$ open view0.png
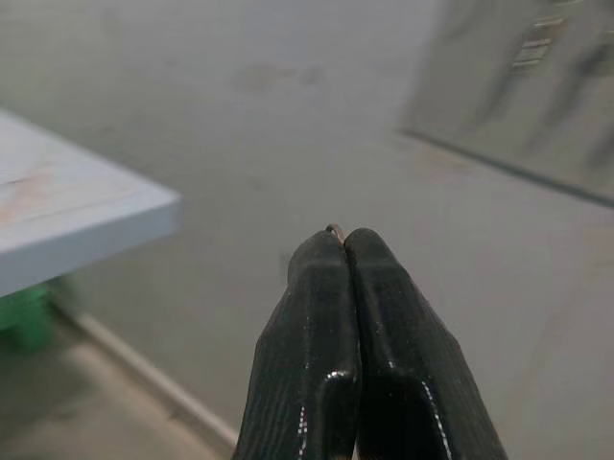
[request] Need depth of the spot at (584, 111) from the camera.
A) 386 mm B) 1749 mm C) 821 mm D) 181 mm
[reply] A
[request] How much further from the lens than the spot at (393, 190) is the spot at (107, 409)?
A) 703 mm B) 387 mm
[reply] B
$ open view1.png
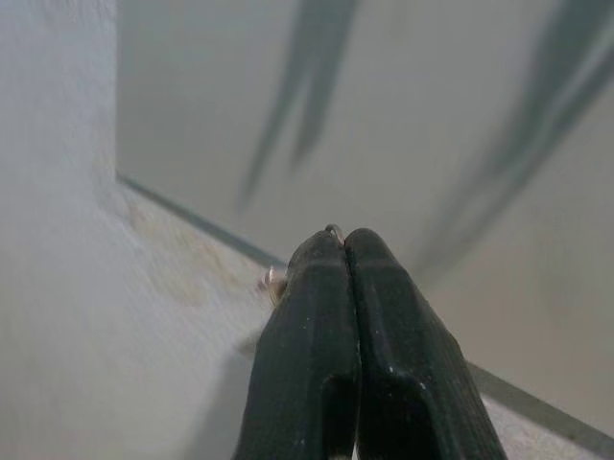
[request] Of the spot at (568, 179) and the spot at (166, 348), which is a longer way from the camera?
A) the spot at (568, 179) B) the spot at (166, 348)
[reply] B
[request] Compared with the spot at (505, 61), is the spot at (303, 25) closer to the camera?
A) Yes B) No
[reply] B
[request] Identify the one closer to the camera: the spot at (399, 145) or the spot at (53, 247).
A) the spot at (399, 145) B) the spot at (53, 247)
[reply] A
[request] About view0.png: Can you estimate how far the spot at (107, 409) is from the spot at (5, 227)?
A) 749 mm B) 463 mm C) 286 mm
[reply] A
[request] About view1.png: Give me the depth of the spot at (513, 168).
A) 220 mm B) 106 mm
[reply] B
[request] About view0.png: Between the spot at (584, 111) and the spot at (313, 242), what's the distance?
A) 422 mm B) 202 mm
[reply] A
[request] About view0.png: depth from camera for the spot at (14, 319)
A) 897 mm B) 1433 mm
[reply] A
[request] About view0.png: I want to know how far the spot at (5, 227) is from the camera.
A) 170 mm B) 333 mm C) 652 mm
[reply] B
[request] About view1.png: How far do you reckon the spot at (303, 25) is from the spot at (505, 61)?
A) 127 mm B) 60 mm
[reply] B
